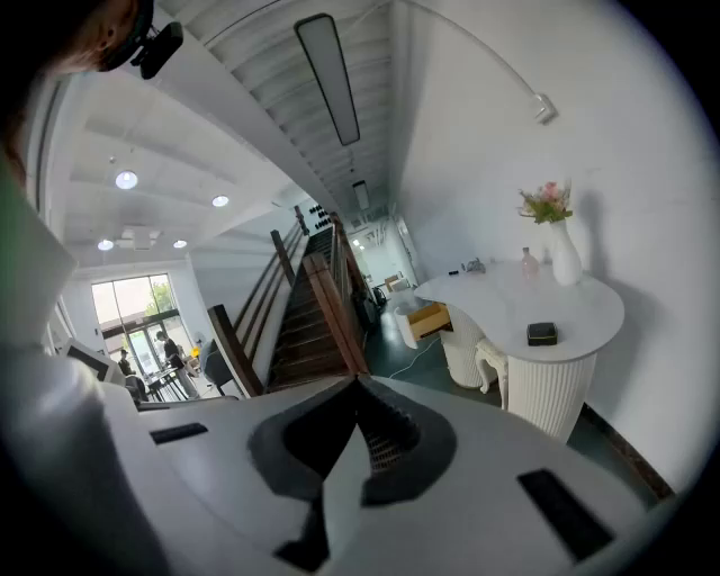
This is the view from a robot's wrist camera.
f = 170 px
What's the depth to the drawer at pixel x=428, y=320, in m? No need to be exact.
0.95m
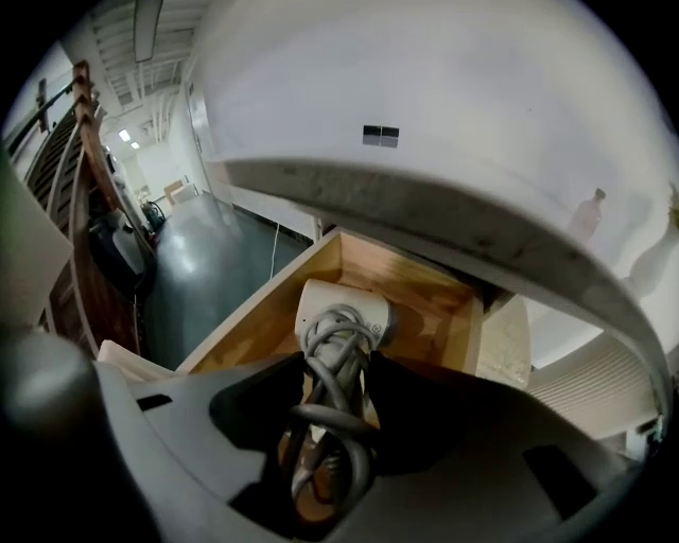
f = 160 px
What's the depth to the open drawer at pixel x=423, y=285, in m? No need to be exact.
0.20m
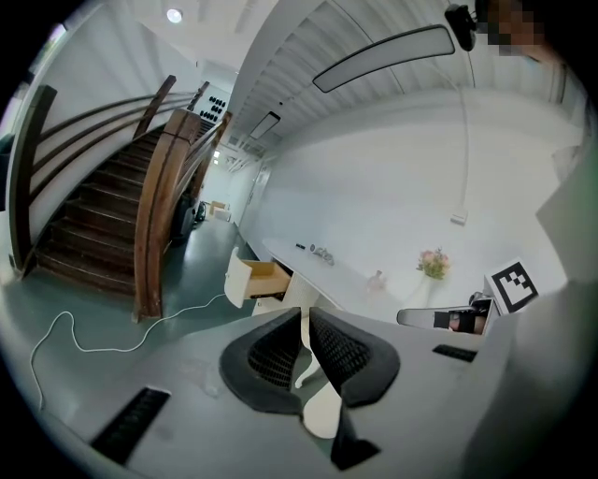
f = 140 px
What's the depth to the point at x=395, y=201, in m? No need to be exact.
0.86m
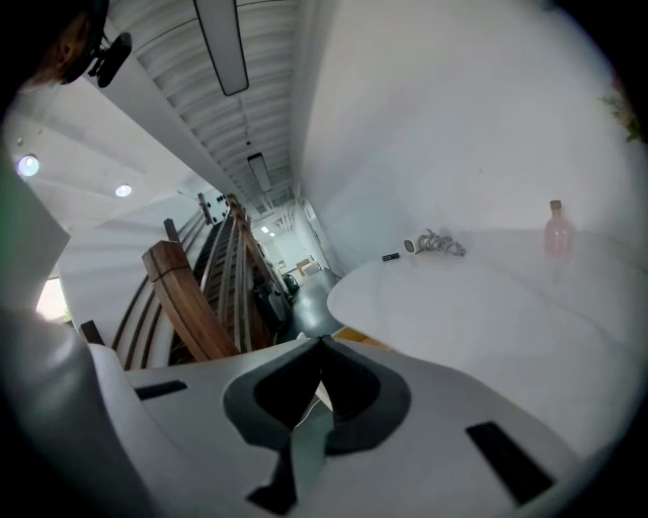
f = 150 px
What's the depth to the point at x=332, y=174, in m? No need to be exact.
1.36m
